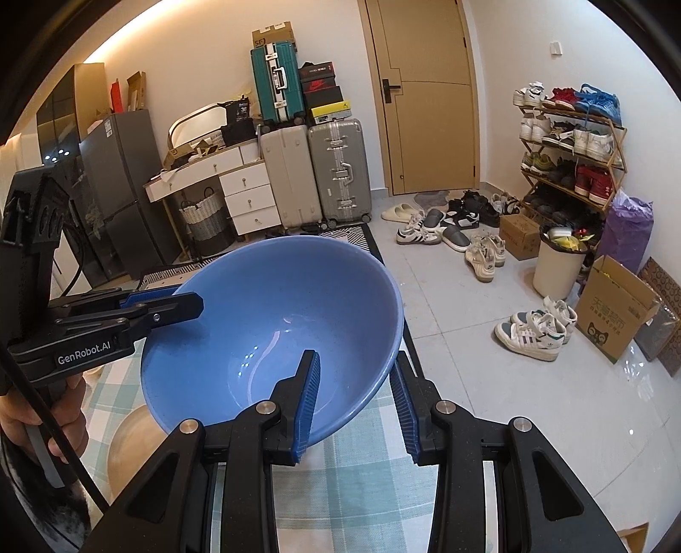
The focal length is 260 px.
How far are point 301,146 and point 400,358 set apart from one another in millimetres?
1875

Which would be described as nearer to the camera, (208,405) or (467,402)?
(208,405)

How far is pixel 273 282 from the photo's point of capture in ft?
0.754

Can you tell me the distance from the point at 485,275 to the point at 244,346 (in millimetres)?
1307

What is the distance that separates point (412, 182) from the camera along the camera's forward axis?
244.3cm

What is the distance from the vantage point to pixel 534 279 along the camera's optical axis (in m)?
1.156

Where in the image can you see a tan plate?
(127,442)

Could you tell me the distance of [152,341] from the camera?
0.149 m

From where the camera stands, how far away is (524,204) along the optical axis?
59.10 inches

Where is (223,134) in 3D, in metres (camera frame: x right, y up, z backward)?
(-0.964, 1.196, -1.507)

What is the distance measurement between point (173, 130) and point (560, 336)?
10.141ft

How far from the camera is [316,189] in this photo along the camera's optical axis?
183.4 centimetres

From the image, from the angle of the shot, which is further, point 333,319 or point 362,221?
point 362,221

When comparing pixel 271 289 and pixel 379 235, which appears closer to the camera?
pixel 271 289

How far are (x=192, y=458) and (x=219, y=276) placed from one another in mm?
185

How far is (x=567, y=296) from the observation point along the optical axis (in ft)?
3.377

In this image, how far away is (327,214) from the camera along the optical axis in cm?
195.6

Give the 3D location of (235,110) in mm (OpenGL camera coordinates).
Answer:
(-855, 1340, -1416)
